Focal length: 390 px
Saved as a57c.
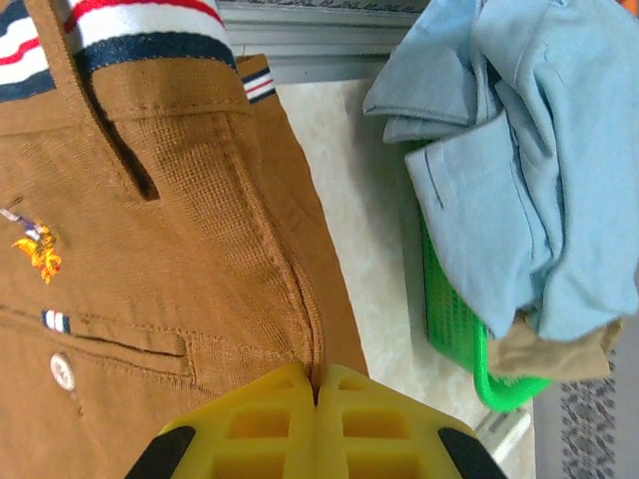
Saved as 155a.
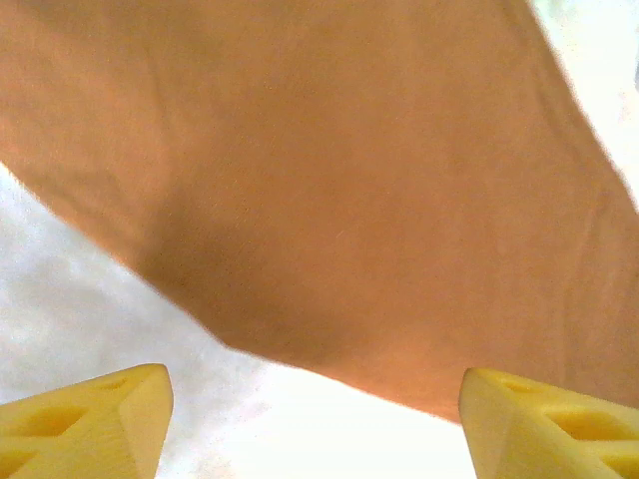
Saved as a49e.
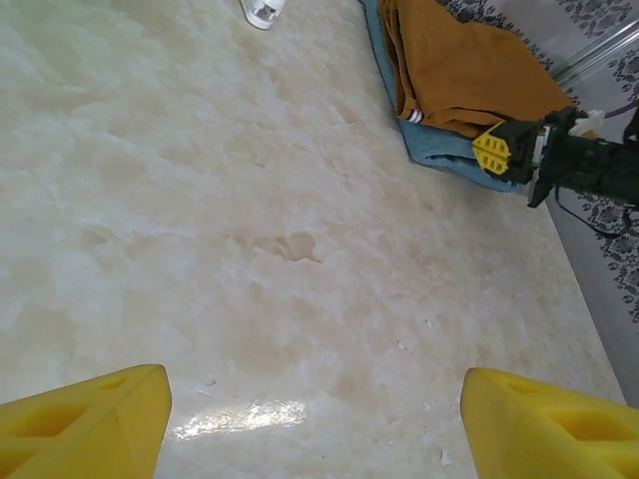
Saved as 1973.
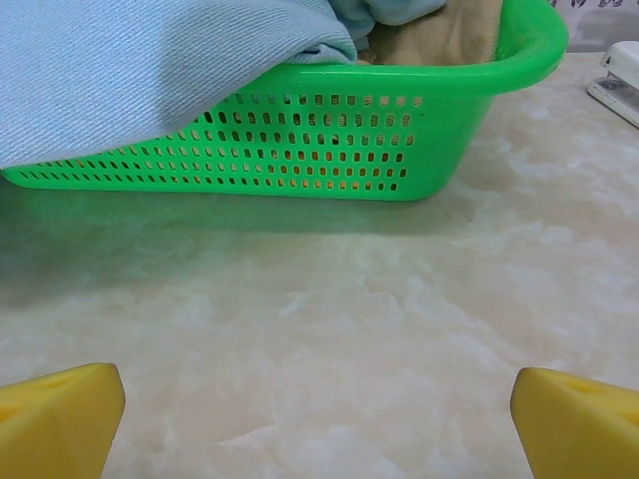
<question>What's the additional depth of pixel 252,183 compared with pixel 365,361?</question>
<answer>2 inches</answer>
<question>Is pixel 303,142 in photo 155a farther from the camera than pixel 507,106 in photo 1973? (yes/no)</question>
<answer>No</answer>
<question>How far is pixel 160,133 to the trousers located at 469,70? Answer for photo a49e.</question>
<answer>19 inches</answer>
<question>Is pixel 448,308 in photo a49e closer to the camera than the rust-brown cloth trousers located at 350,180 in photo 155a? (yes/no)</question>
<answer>No</answer>
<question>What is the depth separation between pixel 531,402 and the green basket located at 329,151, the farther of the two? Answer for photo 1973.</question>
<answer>5 inches</answer>
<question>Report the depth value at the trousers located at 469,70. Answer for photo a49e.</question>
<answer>23 inches</answer>
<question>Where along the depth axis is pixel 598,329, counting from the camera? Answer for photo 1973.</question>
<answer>7 inches</answer>
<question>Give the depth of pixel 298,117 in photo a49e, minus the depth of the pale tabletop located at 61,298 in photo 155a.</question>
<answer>10 inches</answer>
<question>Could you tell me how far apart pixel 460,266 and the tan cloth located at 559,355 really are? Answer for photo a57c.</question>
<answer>9 inches</answer>
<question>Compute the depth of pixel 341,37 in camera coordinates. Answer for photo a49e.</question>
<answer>20 inches</answer>
